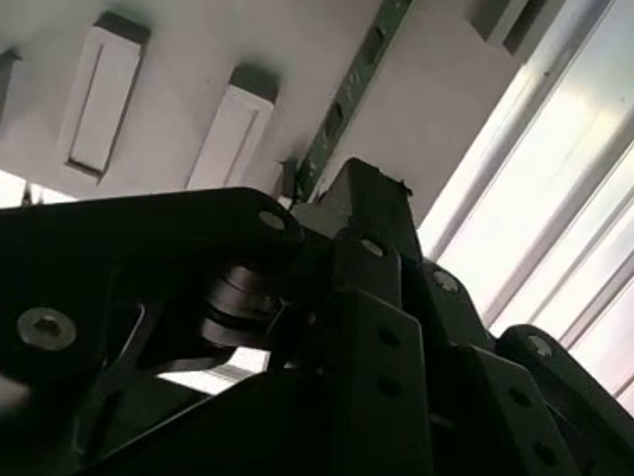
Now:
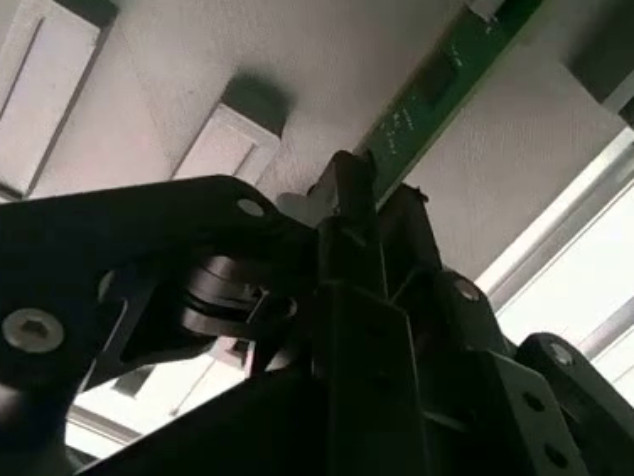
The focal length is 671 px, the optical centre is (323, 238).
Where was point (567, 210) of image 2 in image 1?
[500, 130]
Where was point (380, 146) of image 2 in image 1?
[343, 98]
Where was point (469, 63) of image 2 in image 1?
[389, 29]
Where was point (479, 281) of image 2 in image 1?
[445, 196]
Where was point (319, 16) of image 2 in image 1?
[287, 13]
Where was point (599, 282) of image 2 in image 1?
[539, 185]
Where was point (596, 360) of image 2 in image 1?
[552, 250]
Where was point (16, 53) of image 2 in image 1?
[87, 70]
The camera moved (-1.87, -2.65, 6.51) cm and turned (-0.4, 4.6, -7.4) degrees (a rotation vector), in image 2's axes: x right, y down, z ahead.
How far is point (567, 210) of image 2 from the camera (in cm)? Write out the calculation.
Same point in image 1: (500, 130)
Lens distortion: small
With the camera's turn undone = (500, 130) rotated by (0.4, -4.6, 7.4) degrees = (456, 147)
Disparity in x = 456 - 567 = -111 px
Pixels from centre = 456 - 323 = 133 px
Depth = (focal length · move right - pixels from centre · move ahead) / disparity = (671 · (-1.87) - 133 · 6.51) / (-111) = (-1254.77 - 865.83) / (-111) = -2120.6 / (-111) = 19.1 cm
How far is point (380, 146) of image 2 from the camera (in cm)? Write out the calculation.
Same point in image 1: (343, 98)
Lens distortion: small
With the camera's turn undone = (343, 98) rotated by (0.4, -4.6, 7.4) degrees = (307, 93)
Disparity in x = 307 - 380 = -73 px
Pixels from centre = 307 - 323 = -16 px
Depth = (focal length · move right - pixels from centre · move ahead) / disparity = (671 · (-1.87) - (-16) · 6.51) / (-73) = (-1254.77 - (-104.16)) / (-73) = -1150.61 / (-73) = 15.8 cm
